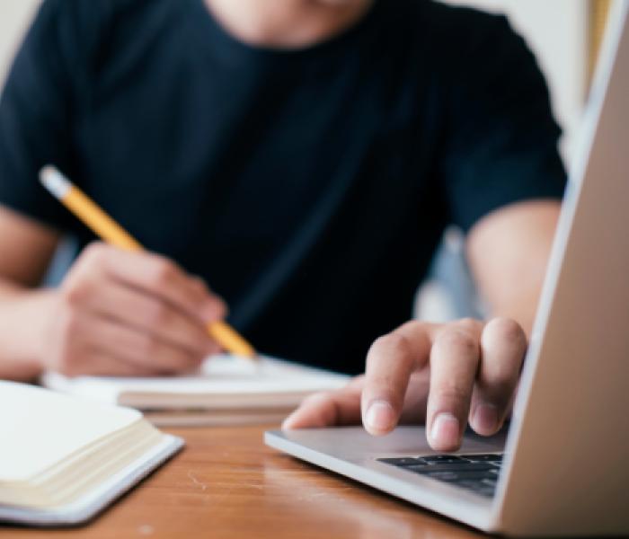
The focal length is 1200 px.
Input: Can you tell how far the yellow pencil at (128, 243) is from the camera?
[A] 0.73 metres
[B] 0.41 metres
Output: A
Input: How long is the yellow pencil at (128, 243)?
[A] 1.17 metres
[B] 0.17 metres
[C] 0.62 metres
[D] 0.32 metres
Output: B
